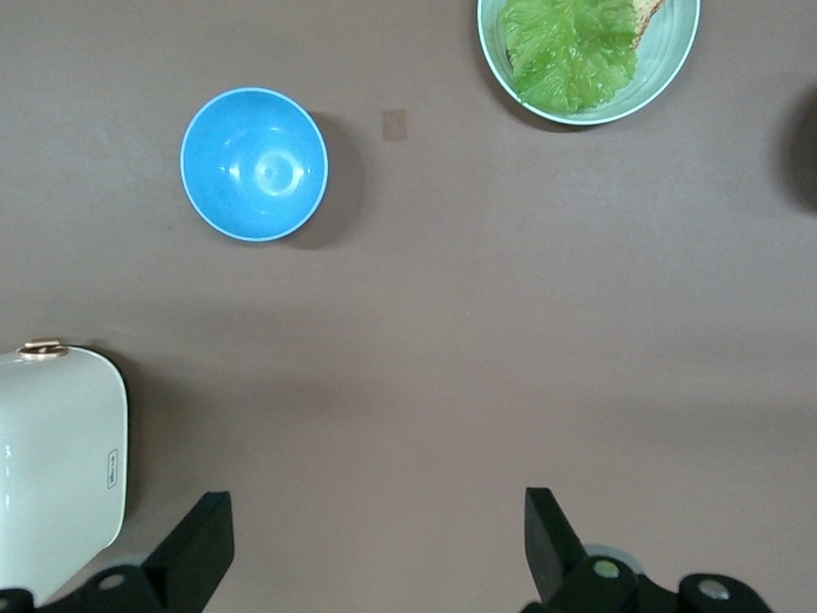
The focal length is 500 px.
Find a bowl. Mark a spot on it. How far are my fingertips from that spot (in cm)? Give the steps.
Where the fingertips would meet: pixel (381, 499), depth ≈ 16.4 cm
Bowl: pixel (253, 150), depth ≈ 48.1 cm
Forward = object depth - fingertip depth = 48.1 - 16.4 = 31.7 cm
Right of the fingertips ≈ -14.5 cm
Down from the fingertips ≈ -22.0 cm
Total distance = √(forward² + right² + down²) = √(31.7² + (-14.5)² + (-22.0)²) = 41.2 cm
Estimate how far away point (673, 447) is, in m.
0.523
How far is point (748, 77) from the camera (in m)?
0.466
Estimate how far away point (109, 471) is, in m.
0.501
